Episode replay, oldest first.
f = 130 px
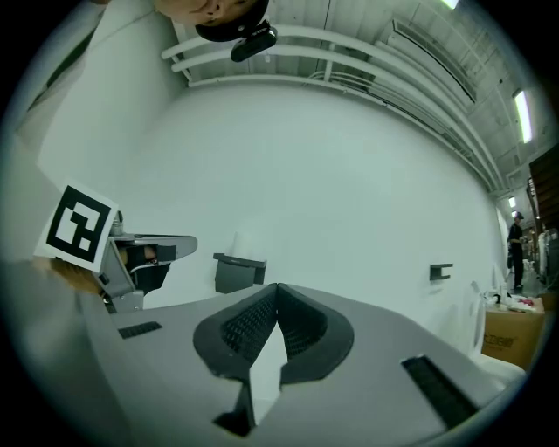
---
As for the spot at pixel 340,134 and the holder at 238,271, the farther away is the spot at pixel 340,134.
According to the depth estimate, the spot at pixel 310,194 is 571 mm from the camera.
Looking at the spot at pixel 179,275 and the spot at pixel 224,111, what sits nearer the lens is the spot at pixel 179,275.
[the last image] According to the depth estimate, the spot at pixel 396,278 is 464 mm from the camera.
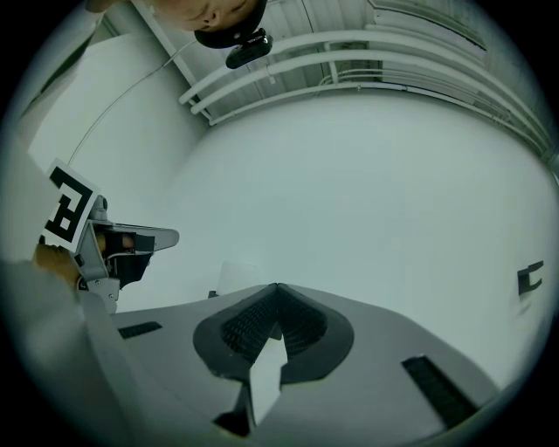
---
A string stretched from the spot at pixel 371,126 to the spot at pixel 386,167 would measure 324 mm.
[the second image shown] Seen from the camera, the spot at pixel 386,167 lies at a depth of 373 mm.
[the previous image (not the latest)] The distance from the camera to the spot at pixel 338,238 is 514 mm.
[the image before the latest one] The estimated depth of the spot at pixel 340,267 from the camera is 481 mm.
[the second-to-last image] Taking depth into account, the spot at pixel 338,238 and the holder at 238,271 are 399 mm apart.
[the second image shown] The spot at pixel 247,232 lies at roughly 429 mm from the camera.
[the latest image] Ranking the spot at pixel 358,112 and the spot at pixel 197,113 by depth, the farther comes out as the spot at pixel 197,113.
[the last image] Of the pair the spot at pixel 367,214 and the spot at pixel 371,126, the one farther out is the spot at pixel 371,126.
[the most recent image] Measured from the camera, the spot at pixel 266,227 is 415 mm away.
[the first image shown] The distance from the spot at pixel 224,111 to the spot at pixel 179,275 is 1061 mm.
